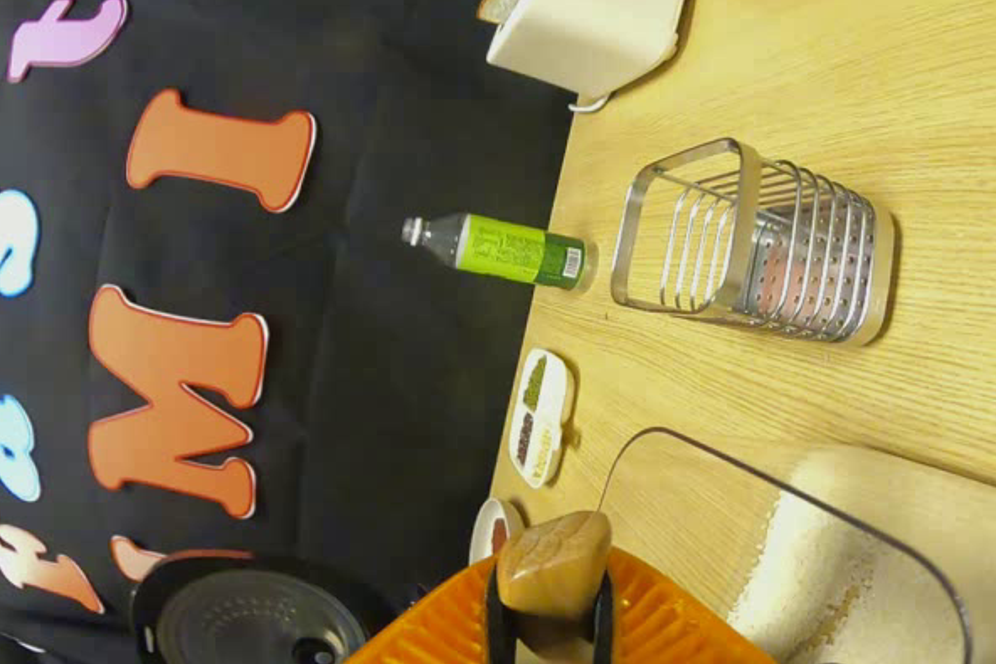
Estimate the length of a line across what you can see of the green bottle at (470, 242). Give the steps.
Actual size: about 19.1 cm
Opposite edges: (402, 228), (585, 266)
Apparent size = sqrt((585 - 402)^2 + (266 - 228)^2) = 187 px
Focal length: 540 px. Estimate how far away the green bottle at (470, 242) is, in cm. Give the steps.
Distance from the camera = focal length * actual size / apparent size = 540 * 19.1 / 187 = 55.2 cm
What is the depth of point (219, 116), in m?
0.636
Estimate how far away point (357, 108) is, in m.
0.698
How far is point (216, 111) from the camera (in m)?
0.633
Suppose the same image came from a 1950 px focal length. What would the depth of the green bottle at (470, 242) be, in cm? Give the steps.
Distance from the camera = focal length * actual size / apparent size = 1950 * 19.1 / 187 = 199.2 cm
